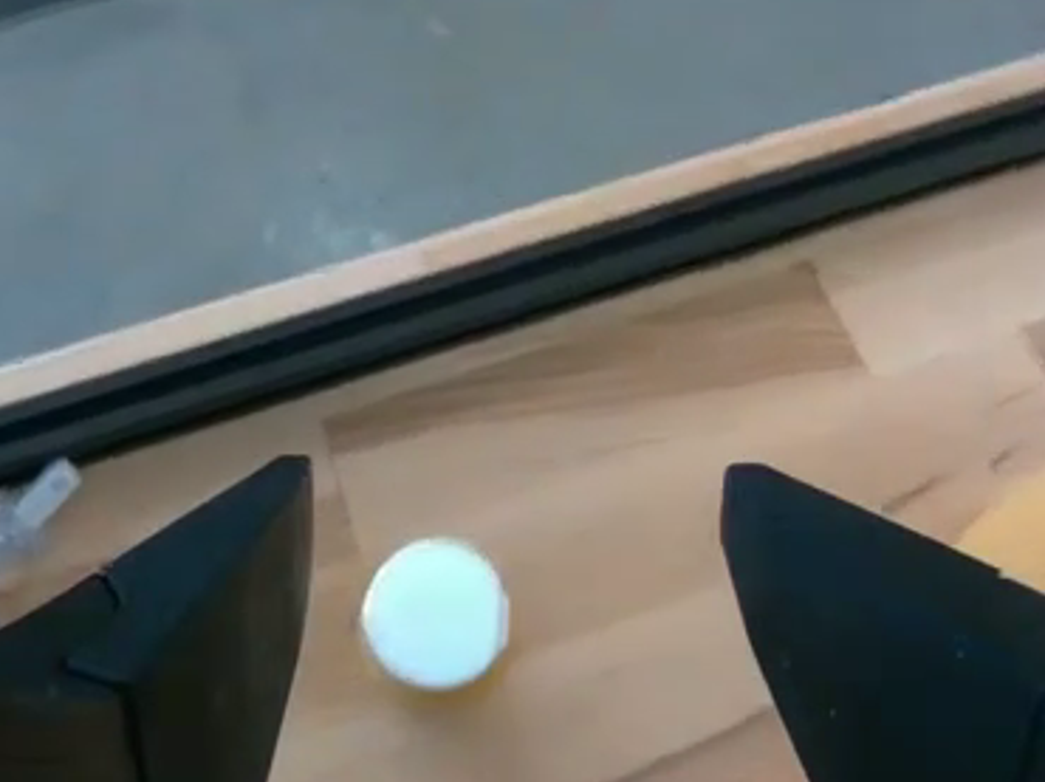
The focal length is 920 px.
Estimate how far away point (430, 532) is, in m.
0.275
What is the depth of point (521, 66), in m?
1.403
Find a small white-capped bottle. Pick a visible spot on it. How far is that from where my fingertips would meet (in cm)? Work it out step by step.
Where the fingertips would meet: pixel (522, 499), depth ~ 11.0 cm
Small white-capped bottle: pixel (436, 614), depth ~ 16.9 cm
Forward = object depth - fingertip depth = 16.9 - 11.0 = 5.9 cm
Right of the fingertips ~ -1.0 cm
Down from the fingertips ~ 3.2 cm
Straight-line distance = sqrt(forward**2 + right**2 + down**2) = sqrt(5.9**2 + (-1.0)**2 + 3.2**2) = 6.8 cm
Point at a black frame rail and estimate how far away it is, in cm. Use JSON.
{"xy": [458, 303], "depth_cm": 28.6}
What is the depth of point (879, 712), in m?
0.076
